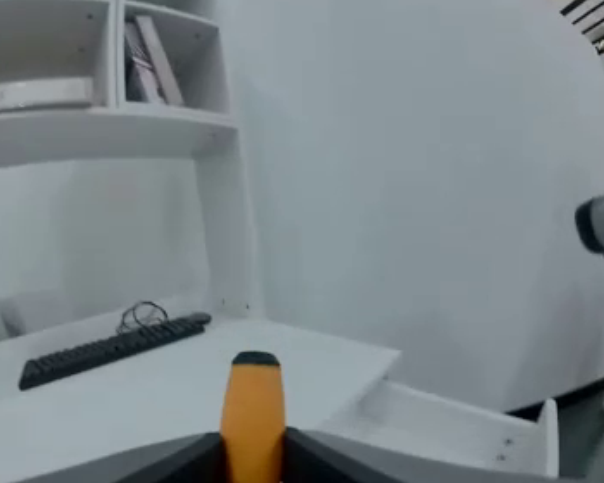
**Question:** Which is closer to the camera if you compare pixel 270,439 and pixel 304,407?
**Answer:** pixel 270,439

**Question:** If I drew a straight line from pixel 233,223 to pixel 31,285, how long would it be?
**Answer:** about 89.1cm

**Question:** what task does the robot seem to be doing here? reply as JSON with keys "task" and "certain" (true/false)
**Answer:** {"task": "moving a held orange object with a dark end, possibly to put it in the open drawer", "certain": false}

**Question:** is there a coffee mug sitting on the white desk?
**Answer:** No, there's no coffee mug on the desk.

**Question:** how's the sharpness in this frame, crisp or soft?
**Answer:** It's fairly soft, with fine detail a bit blurred.

**Question:** distance camera the spot at pixel 252,423
**Answer:** about 7.9cm

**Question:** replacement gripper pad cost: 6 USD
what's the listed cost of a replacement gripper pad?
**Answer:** A replacement gripper pad costs 6 USD.

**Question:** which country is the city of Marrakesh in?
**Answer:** Marrakesh is in Morocco.

**Question:** How far is pixel 73,285 from the spot at pixel 252,423?
**Answer:** about 105.2cm

